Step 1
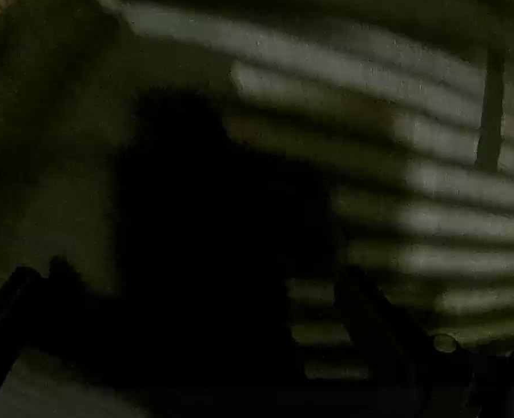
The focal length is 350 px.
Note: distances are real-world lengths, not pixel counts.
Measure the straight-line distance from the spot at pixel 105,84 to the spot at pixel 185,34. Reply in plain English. Estimated: 4.0 centimetres.
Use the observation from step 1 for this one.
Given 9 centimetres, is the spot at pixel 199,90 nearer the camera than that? No.
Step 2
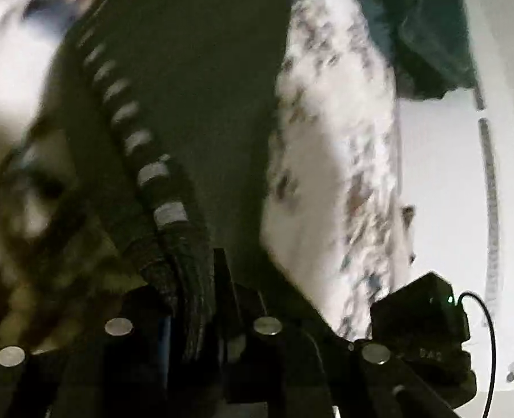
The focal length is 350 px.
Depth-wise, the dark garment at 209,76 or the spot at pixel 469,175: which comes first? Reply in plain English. The dark garment at 209,76, by the look of it.
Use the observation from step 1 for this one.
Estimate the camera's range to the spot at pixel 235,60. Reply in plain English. The depth is 13.8 centimetres.
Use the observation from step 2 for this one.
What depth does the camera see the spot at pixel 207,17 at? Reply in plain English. I'd estimate 25.8 centimetres.
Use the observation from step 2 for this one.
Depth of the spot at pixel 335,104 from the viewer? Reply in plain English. Close to 57.3 centimetres.
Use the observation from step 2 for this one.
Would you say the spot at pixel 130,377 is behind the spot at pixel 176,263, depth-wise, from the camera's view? No.
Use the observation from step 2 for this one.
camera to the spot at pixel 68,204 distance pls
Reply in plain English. About 18.2 centimetres.
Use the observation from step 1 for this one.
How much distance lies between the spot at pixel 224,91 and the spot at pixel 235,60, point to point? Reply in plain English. About 1.4 centimetres.
